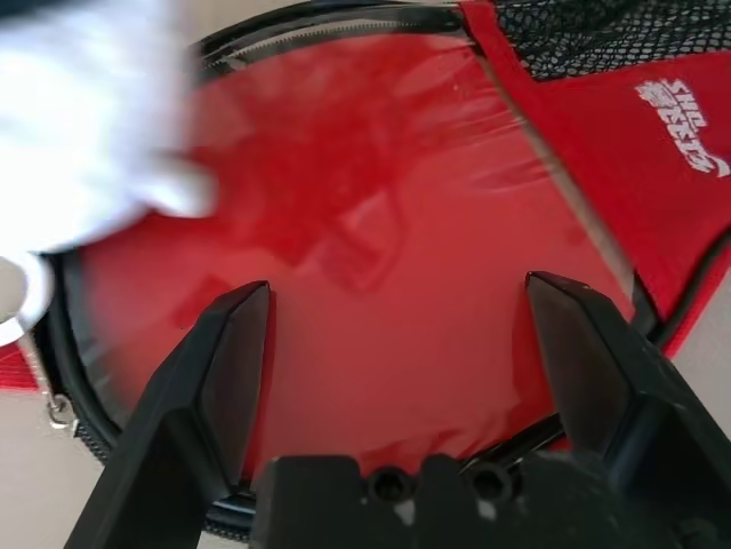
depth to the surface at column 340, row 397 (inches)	4.8
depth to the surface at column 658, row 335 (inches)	5.0
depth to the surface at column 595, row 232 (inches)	5.5
